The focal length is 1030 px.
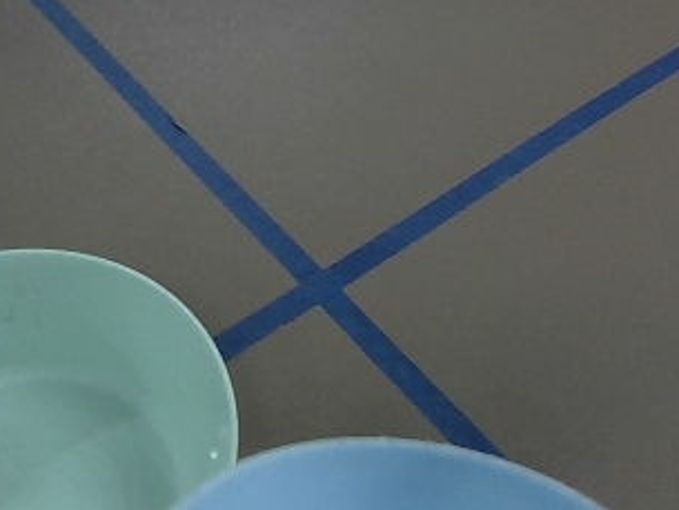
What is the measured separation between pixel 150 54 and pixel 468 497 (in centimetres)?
27.9

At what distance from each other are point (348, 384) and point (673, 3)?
10.00 inches

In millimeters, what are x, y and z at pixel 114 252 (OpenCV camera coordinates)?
(-79, -1, 358)

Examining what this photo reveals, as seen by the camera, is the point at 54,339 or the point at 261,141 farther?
the point at 261,141

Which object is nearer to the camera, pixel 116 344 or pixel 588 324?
pixel 116 344

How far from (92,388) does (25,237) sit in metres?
0.073

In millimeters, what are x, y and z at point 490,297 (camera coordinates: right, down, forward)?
(51, 14, 355)

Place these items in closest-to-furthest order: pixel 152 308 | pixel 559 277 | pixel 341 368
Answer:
pixel 152 308 < pixel 341 368 < pixel 559 277

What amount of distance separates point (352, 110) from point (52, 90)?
0.122m

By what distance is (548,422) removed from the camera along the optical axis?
32.6cm

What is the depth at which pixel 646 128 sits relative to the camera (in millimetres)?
412

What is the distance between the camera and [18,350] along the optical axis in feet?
1.025

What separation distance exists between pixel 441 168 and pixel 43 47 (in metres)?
0.176

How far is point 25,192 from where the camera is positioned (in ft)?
1.225

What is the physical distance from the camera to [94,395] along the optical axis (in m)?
0.315

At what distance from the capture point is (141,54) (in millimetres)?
425

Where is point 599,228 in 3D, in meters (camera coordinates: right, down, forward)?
(0.094, -0.010, 0.378)

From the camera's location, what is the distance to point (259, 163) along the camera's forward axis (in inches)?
15.31

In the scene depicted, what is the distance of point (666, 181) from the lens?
1.293 ft

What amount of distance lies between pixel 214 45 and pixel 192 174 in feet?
0.248

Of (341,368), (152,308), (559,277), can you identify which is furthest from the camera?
(559,277)

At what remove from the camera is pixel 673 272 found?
0.366 meters

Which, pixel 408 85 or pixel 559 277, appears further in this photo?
pixel 408 85
